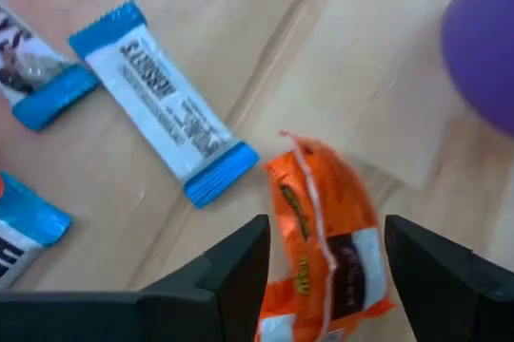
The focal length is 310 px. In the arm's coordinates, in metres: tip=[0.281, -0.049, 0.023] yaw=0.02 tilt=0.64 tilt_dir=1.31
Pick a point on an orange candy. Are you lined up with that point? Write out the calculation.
Orange candy: pixel (321, 248)
Spot straight below the gripper: (327, 227)
Error right in the image ≈ -0.002 m
Error up in the image ≈ -0.007 m
Image right, in the arm's axes = (cos(yaw), sin(yaw)) = (cos(0.02), sin(0.02)) = (1.000, 0.020)
Image up, in the arm's axes = (-sin(yaw), cos(yaw)) = (-0.020, 1.000)
Move = error right × image right + error up × image up = -0.002 × (1.000, 0.020) + (-0.007) × (-0.020, 1.000) = (-0.002, -0.007) m
New position = tip + move = (0.281, -0.049) + (-0.002, -0.007) = (0.279, -0.056) m
Length of the move = √((-0.002)² + (-0.007)²) = 0.007 m
Lined up (within 0.02 m)? 0.007 < 0.02, so yes
